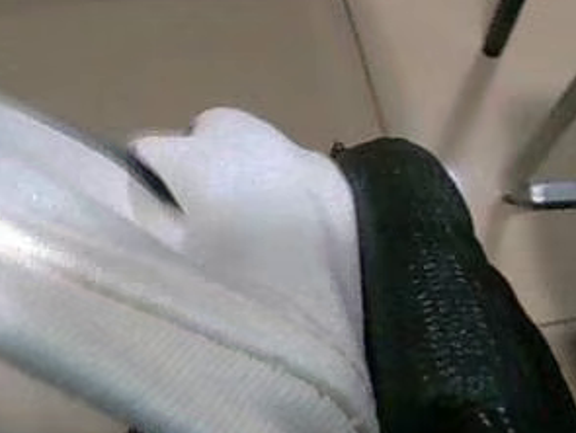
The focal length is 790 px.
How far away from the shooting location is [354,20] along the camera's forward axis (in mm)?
1049

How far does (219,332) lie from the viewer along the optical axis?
0.061 metres

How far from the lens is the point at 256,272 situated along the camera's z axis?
69mm

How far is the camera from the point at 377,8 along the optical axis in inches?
41.67

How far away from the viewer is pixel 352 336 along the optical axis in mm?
64

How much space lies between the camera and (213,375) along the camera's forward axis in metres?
0.059

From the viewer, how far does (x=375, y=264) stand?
6.3cm

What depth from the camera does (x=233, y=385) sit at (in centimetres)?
5.9

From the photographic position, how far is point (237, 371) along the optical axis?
60 mm
